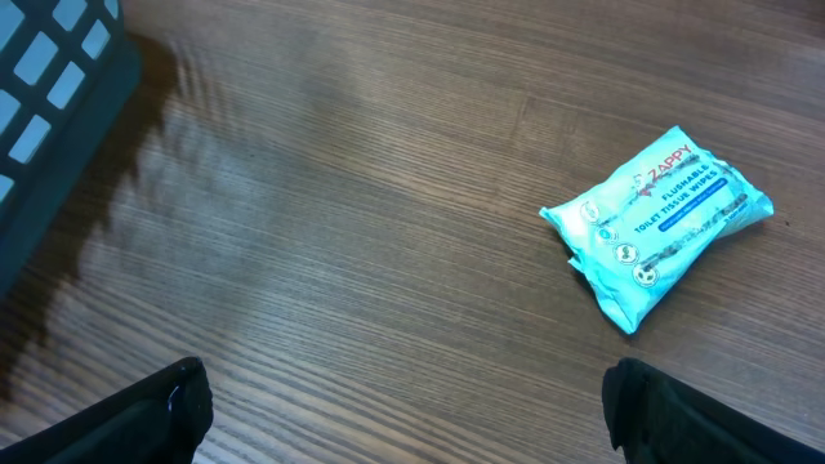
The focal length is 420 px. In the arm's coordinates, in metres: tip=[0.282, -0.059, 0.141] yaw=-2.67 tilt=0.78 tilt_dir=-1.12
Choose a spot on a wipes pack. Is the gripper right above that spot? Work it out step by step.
Wipes pack: at (674, 200)
Where the gripper would land: (405, 377)
Error right in the image: about 0.156 m
Error up in the image: about 0.099 m
Image right, in the arm's axes = (cos(yaw), sin(yaw)) = (cos(-2.67), sin(-2.67)) = (-0.891, -0.454)
Image up, in the arm's axes = (-sin(yaw), cos(yaw)) = (0.454, -0.891)
Move = error right * image right + error up * image up = 0.156 * (-0.891, -0.454) + 0.099 * (0.454, -0.891) = (-0.094, -0.159) m
Goal = tip + move = (0.282, -0.059) + (-0.094, -0.159) = (0.188, -0.218) m
Length of the move = sqrt((-0.094)^2 + (-0.159)^2) = 0.185 m
Lined up (within 0.02 m)? 0.185 >= 0.02, so no
